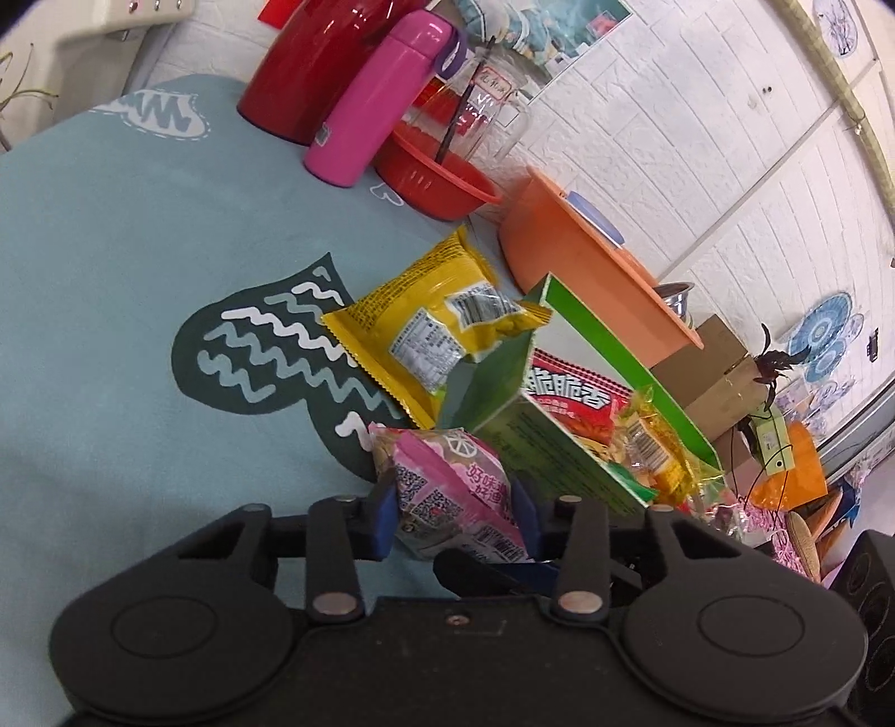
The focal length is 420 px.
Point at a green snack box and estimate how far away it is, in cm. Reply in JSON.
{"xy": [560, 448], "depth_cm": 19.3}
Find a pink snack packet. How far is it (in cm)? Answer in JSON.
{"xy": [453, 492], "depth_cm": 13.9}
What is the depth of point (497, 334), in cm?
23.6
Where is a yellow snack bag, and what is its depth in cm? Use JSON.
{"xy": [437, 325], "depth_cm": 21.1}
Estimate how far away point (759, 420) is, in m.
0.925
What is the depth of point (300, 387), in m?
0.195
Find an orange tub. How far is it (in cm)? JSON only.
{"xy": [593, 280], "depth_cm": 44.1}
